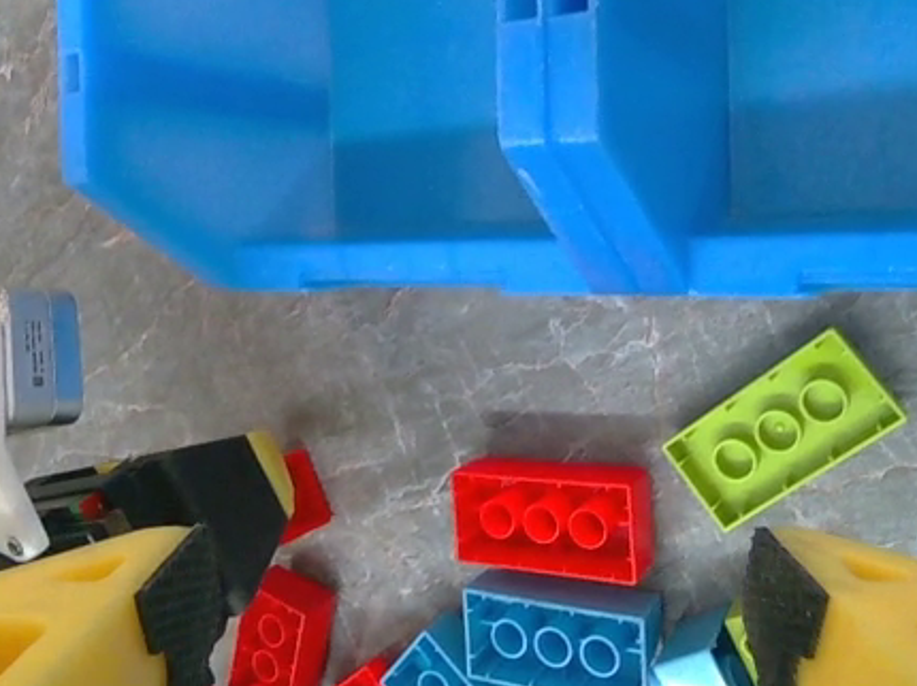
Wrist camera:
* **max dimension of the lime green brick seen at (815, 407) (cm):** 6.4
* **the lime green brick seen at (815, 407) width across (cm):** 3.2
